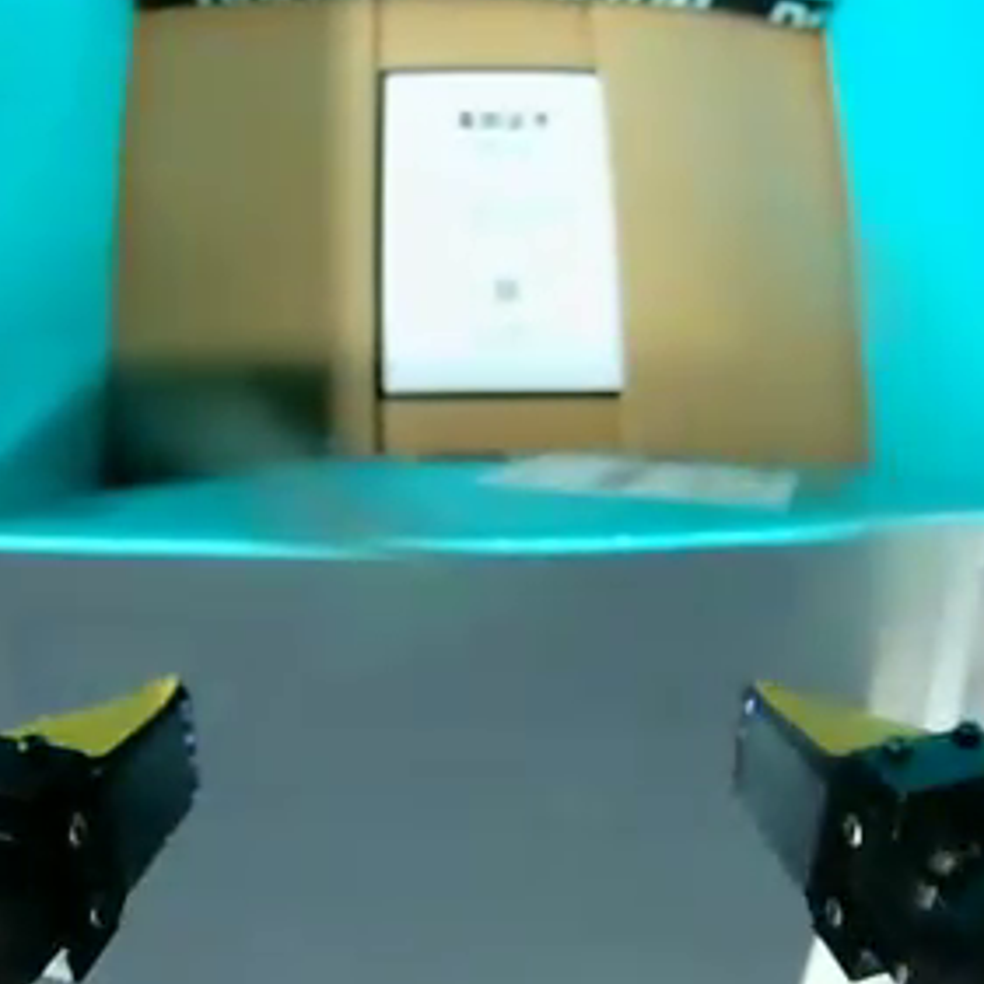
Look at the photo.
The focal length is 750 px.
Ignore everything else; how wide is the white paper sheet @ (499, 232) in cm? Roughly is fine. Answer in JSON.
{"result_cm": 11}

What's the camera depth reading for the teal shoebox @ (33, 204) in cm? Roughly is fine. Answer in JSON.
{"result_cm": 26}

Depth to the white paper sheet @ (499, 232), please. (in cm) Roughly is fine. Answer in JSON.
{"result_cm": 35}

